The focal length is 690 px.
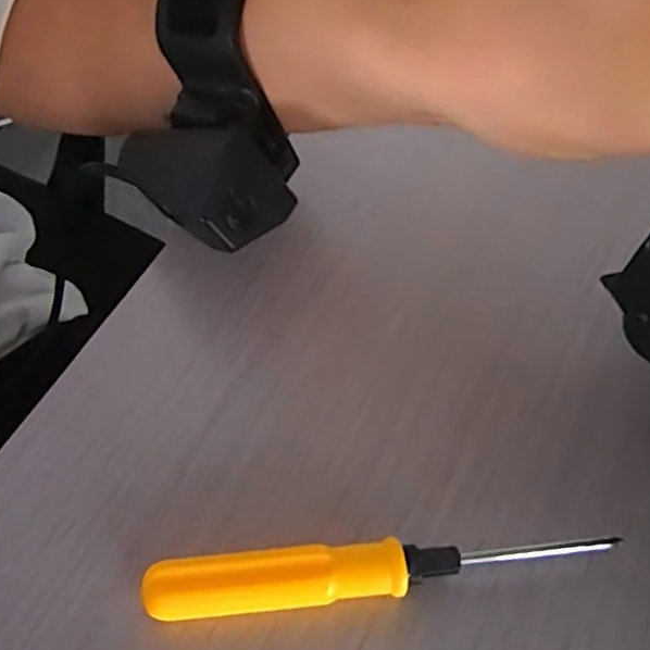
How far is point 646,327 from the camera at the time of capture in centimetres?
20.6

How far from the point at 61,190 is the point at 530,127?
55.1 centimetres

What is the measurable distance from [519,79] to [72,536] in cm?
16.5

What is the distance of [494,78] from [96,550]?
0.521ft

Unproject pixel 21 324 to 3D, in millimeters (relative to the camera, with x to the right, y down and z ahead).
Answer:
(-175, 0, 383)

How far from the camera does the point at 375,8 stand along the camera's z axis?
18.0cm

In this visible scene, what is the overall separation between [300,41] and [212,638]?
16.1 cm

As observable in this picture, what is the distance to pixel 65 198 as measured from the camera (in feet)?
2.070

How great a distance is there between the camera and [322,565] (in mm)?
175

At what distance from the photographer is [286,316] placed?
24.0 centimetres

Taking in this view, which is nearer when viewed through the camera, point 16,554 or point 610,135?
point 610,135

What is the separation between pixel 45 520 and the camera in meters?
0.192

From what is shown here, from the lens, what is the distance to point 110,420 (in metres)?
0.214

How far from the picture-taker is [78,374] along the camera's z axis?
0.223m

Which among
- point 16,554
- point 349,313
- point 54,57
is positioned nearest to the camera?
point 16,554

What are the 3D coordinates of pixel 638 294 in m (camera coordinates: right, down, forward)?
(0.087, -0.008, 0.207)

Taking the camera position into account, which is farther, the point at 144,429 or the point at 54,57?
the point at 54,57

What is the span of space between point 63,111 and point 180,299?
101mm

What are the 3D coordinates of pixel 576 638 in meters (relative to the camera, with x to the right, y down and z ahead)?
(0.066, 0.083, 0.182)

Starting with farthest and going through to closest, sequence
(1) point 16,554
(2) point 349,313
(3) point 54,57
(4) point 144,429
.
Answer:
(3) point 54,57
(2) point 349,313
(4) point 144,429
(1) point 16,554

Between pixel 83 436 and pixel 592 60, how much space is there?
16.7 cm

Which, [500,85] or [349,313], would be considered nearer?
[500,85]

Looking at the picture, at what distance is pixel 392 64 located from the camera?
0.179 m
